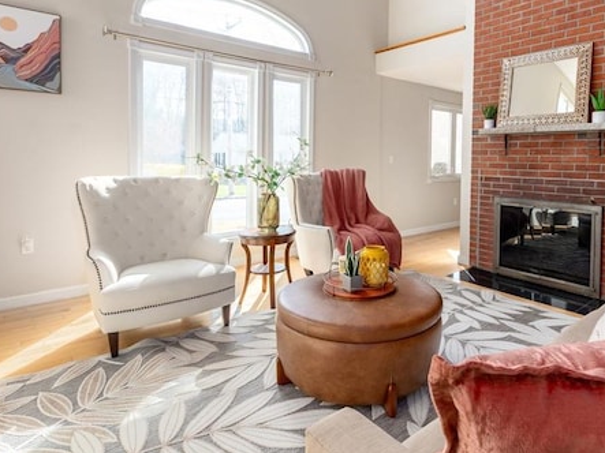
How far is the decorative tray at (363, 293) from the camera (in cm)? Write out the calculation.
Edges: (323, 284), (396, 288)
Actual size ≈ 36.0 cm
Size in the image = √((396 - 323)² + (288 - 284)²) = 73 px
Focal length ≈ 420 px
Depth = focal length × actual size / size in the image = 420 × 36.0 / 73 = 207.1 cm
